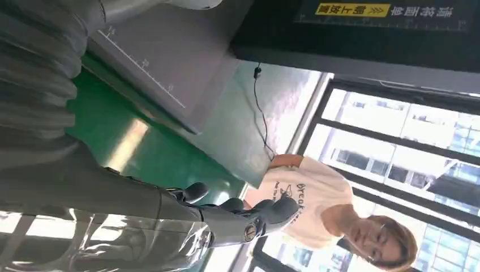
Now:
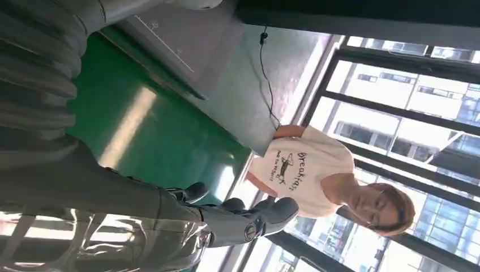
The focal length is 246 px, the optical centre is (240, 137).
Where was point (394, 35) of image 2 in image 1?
[384, 76]
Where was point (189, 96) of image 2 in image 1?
[181, 130]
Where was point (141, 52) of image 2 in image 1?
[131, 89]
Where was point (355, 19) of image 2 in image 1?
[345, 60]
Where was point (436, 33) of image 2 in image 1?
[426, 76]
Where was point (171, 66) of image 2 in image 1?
[161, 103]
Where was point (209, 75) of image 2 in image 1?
[201, 110]
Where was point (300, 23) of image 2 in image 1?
[292, 61]
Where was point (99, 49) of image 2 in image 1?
[88, 86]
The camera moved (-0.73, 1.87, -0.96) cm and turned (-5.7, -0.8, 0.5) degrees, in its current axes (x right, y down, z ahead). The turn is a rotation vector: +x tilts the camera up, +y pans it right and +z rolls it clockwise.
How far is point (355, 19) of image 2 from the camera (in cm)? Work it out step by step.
In image 1: (345, 60)
Lens distortion: small
Without the rotation = (345, 60) rotated by (5.7, 0.8, -0.5) degrees = (352, 31)
Shift in y = 31 - 19 = 12 px
Pixels from centre = 31 - 137 = -106 px
Depth = (focal length · move down - pixels from centre · move ahead) / shift = (246 · 1.87 - (-106) · (-0.96)) / 12 = (460.02 - 101.76) / 12 = 358.26 / 12 = 29.9 cm
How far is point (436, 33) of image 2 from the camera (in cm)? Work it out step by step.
In image 1: (426, 76)
Lens distortion: small
Without the rotation = (426, 76) rotated by (5.7, 0.8, -0.5) degrees = (437, 47)
Shift in y = 47 - 33 = 14 px
Pixels from centre = 47 - 137 = -90 px
Depth = (focal length · move down - pixels from centre · move ahead) / shift = (246 · 1.87 - (-90) · (-0.96)) / 14 = (460.02 - 86.4) / 14 = 373.62 / 14 = 26.7 cm
